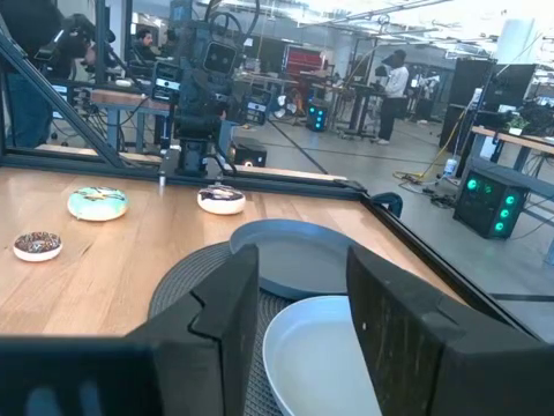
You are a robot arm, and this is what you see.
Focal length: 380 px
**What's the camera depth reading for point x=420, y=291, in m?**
0.076 metres.

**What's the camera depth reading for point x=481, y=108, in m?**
2.960 metres.

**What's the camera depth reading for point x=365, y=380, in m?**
0.327 metres.

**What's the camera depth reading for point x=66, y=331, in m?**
0.322 metres.

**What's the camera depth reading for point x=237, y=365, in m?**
0.079 metres.

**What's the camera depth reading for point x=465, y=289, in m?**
0.495 metres.

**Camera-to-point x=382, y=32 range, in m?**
4.158 metres.

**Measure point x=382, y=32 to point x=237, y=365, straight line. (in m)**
4.673 metres.

